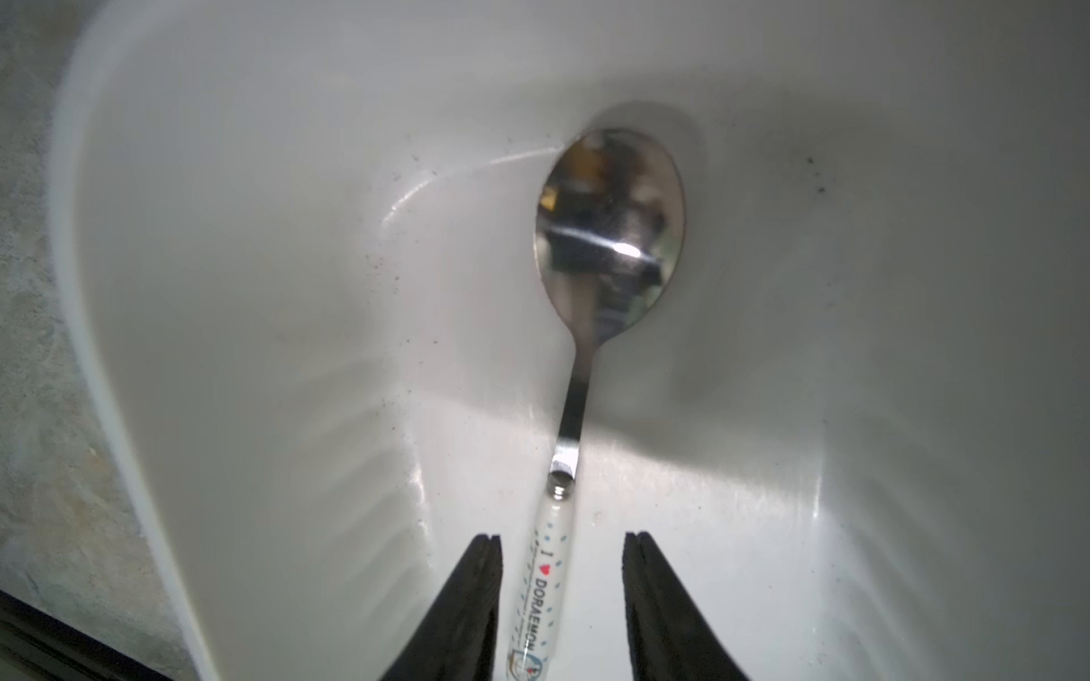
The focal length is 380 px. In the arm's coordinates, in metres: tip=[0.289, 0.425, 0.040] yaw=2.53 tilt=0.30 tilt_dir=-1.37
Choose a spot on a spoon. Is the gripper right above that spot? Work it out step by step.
Spoon: at (610, 235)
Going straight down, the gripper lands at: (574, 481)
Offset right in the picture ≈ 0.009 m
Offset up in the picture ≈ 0.072 m
Picture right, in the arm's axes = (cos(yaw), sin(yaw)) = (cos(2.53), sin(2.53)) = (-0.819, 0.574)
Picture up, in the arm's axes = (-sin(yaw), cos(yaw)) = (-0.574, -0.819)
Move = offset right · picture right + offset up · picture up = 0.009 · (-0.819, 0.574) + 0.072 · (-0.574, -0.819) = (-0.049, -0.054) m
Goal = tip + move = (0.289, 0.425) + (-0.049, -0.054) = (0.240, 0.371) m
Distance to move = √((-0.049)² + (-0.054)²) = 0.073 m
Lined up (within 0.02 m)? 0.073 ≥ 0.02, so no
